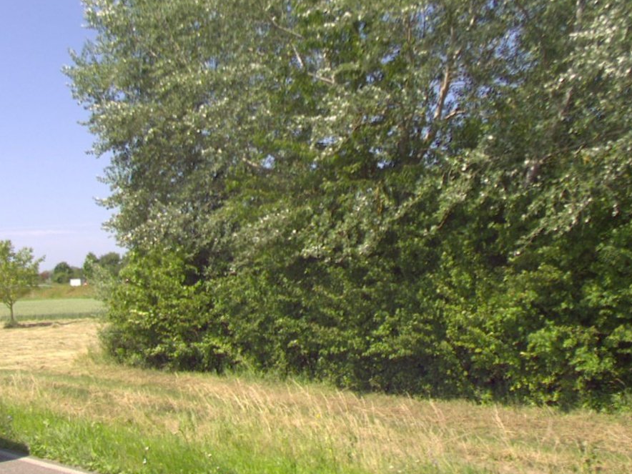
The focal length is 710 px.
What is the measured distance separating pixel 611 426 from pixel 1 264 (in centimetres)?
4738

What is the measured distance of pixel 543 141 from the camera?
47.6 feet

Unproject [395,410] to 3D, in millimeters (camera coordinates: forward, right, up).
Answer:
(14094, 1540, -3313)

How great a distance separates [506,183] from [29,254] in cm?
4529

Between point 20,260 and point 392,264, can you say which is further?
point 20,260

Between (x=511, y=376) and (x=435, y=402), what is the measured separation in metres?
1.53

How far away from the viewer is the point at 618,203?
13.6 meters

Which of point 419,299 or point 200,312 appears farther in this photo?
point 200,312

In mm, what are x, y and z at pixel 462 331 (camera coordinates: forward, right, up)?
(14307, 2817, -1804)

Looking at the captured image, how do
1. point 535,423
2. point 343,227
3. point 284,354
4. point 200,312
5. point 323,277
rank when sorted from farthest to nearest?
point 200,312 > point 284,354 > point 323,277 > point 343,227 > point 535,423

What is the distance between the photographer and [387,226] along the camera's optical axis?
13439mm

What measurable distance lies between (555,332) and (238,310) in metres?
8.31

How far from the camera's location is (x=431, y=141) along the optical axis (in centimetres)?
1517

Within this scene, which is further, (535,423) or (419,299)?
(419,299)

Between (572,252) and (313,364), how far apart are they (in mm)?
6792

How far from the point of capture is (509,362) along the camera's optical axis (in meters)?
13.8

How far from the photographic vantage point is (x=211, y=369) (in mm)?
19995

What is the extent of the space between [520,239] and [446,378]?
3.12 meters

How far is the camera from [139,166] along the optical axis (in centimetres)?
2149

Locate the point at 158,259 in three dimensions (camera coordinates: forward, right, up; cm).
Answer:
(2044, -462, -62)

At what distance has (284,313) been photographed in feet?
55.4

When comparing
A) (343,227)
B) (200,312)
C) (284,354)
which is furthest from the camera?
(200,312)

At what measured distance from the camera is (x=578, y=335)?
42.5ft
